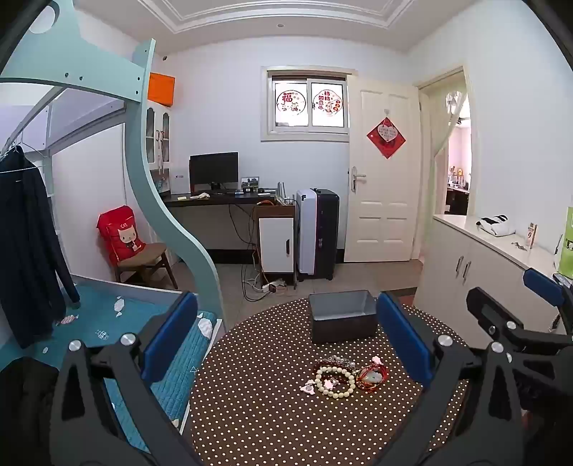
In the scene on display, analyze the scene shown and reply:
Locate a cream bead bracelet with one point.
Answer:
(335,381)

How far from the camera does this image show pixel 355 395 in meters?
0.28

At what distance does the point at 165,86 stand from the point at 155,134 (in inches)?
22.33

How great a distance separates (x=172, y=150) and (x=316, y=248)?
1879 millimetres

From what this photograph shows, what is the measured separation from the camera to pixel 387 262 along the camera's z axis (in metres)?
2.36

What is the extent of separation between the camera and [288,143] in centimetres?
212.5

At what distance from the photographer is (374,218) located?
2.22 m

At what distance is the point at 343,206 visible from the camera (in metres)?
2.29

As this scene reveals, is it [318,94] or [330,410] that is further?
[318,94]

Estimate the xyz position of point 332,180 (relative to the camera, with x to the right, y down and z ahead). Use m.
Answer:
(0.475, -0.530, 2.217)

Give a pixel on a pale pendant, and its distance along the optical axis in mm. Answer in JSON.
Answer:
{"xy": [372, 377], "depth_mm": 306}

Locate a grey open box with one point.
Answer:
(341, 315)

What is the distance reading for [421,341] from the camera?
2.61 inches

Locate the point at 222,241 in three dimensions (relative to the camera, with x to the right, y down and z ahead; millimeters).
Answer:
(-742, 109, 2440)

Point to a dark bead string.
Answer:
[331, 360]

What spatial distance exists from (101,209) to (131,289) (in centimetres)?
99.9

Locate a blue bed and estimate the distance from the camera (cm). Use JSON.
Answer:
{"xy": [107, 315], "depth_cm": 75.3}

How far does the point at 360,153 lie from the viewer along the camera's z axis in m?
2.03

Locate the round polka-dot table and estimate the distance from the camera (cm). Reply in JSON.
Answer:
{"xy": [250, 412], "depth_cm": 25.7}

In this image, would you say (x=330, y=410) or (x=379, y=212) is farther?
(x=379, y=212)

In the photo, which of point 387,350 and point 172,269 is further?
point 172,269

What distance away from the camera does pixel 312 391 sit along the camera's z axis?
29.6cm

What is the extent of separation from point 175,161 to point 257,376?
94.35 inches
